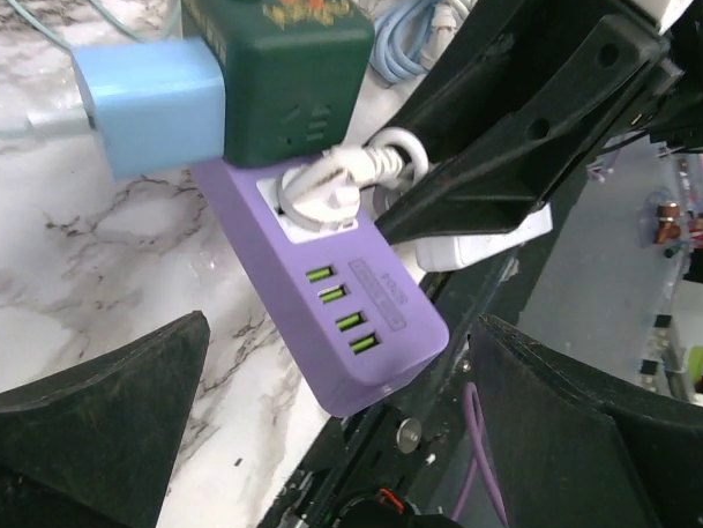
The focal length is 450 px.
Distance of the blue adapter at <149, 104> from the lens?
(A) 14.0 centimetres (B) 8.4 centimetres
A
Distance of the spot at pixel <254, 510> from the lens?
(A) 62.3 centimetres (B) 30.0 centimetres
B
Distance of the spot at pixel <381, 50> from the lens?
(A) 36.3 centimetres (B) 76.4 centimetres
A
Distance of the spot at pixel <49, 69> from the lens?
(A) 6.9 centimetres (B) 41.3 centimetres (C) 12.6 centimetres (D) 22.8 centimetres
D
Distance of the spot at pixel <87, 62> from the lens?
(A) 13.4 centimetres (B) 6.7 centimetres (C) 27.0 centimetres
A
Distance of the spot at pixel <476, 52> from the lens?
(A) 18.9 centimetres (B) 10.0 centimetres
A
